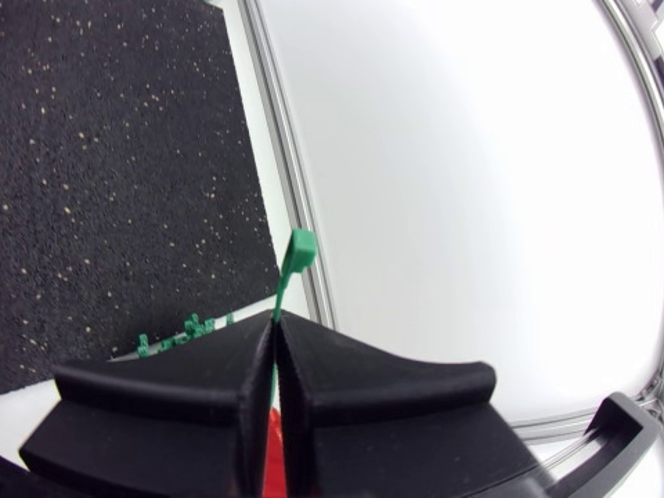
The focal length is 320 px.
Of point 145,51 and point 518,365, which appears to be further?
point 518,365

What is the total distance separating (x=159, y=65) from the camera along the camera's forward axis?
35.4 centimetres

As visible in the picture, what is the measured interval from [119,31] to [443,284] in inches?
26.25

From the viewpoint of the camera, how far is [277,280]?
52.3 centimetres

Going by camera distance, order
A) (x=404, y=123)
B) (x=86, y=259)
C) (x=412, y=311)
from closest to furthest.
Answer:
(x=86, y=259), (x=404, y=123), (x=412, y=311)

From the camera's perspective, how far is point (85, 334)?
0.237 metres

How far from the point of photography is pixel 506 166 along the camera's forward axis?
45.6 cm

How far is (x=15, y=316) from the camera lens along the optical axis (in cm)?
17.2

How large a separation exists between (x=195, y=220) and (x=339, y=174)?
0.305 metres

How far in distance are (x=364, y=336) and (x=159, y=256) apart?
434mm

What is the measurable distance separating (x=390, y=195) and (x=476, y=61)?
0.982 ft

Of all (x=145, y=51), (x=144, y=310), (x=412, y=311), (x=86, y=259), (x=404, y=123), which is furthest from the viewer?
(x=412, y=311)

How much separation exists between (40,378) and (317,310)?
49.8 cm

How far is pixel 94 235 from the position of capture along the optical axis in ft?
0.860

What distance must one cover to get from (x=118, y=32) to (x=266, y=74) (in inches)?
13.35

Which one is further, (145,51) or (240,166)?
(240,166)

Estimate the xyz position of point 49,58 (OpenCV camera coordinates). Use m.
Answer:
(-0.319, -0.224, 0.201)

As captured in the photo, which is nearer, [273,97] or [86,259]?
[86,259]

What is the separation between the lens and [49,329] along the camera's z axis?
7.96 inches

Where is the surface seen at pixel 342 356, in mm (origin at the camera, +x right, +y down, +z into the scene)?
(2, 21, 59)

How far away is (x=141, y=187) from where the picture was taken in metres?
0.322

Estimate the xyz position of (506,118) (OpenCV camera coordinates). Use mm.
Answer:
(304, -210, 439)

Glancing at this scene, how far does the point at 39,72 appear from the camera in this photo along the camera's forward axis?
19.3 cm
